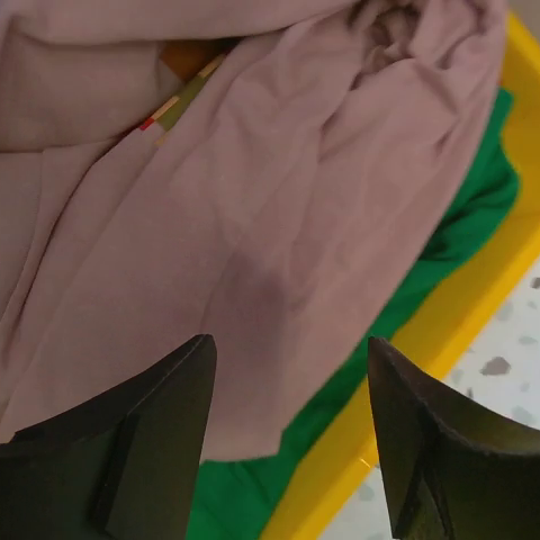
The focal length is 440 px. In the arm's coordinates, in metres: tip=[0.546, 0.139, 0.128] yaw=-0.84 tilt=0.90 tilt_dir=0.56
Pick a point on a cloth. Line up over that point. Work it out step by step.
Cloth: at (263, 231)
Spot straight below the gripper: (272, 333)
Gap right in the image: about -0.005 m
Gap up in the image: about 0.044 m
Image right, in the arm's axes = (cos(yaw), sin(yaw)) = (cos(-0.84), sin(-0.84)) = (0.667, -0.745)
Image up, in the arm's axes = (-sin(yaw), cos(yaw)) = (0.745, 0.667)
Move = gap right * image right + gap up * image up = -0.005 * (0.667, -0.745) + 0.044 * (0.745, 0.667) = (0.029, 0.033) m
New position = tip + move = (0.546, 0.139) + (0.029, 0.033) = (0.575, 0.172) m
Distance to move = sqrt(0.029^2 + 0.033^2) = 0.044 m
Lined up before moving (within 0.02 m)? 0.044 >= 0.02, so no
